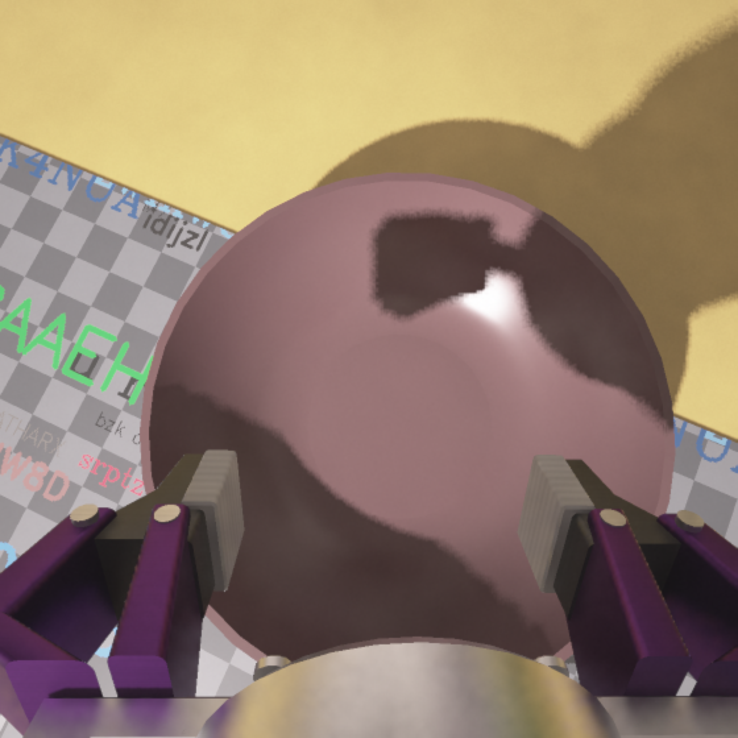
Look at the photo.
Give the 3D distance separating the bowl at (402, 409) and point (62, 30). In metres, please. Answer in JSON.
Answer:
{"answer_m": 0.238}
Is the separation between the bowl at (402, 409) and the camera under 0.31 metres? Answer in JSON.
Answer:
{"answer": true}
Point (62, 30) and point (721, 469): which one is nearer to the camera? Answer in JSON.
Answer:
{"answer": "point (721, 469)"}
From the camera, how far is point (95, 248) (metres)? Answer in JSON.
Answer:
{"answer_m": 0.210}
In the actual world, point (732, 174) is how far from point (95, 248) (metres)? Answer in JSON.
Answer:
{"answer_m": 0.271}
